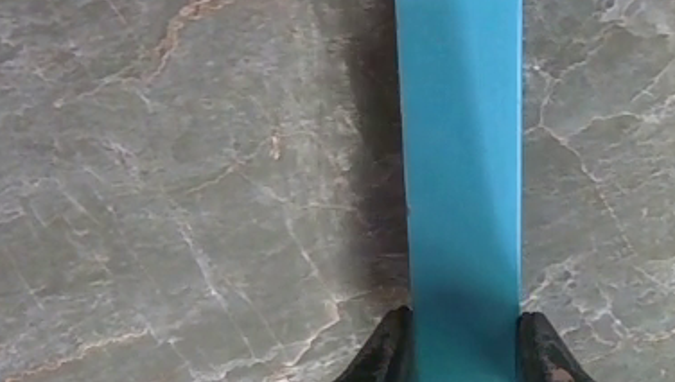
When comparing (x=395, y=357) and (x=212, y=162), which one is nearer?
(x=395, y=357)

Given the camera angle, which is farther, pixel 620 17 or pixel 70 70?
pixel 70 70

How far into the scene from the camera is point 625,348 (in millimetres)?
160

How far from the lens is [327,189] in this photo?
0.516 feet

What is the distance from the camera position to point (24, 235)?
0.171m

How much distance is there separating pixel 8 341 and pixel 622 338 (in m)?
0.133

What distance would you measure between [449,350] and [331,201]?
0.039 meters

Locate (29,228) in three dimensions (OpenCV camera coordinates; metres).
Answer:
(-0.061, 0.008, 0.170)

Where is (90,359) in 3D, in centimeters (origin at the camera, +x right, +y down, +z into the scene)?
(-5.3, 3.7, 18.0)

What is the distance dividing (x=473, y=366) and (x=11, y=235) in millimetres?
98

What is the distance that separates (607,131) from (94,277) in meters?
0.109

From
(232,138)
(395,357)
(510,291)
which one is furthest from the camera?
(232,138)

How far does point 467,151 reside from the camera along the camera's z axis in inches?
5.12

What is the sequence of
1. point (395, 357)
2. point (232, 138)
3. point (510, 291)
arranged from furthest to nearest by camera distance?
point (232, 138), point (510, 291), point (395, 357)

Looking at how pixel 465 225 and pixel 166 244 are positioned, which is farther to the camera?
pixel 166 244

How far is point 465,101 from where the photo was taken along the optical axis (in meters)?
0.128

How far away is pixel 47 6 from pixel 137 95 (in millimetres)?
21

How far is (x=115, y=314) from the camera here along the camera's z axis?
17.5cm

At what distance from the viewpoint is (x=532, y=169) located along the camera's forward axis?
5.88 inches

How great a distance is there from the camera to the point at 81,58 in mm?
156

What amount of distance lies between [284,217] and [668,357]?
0.289 feet

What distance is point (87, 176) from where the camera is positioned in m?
0.164

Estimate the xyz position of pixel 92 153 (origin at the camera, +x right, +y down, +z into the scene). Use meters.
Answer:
(-0.046, -0.007, 0.162)
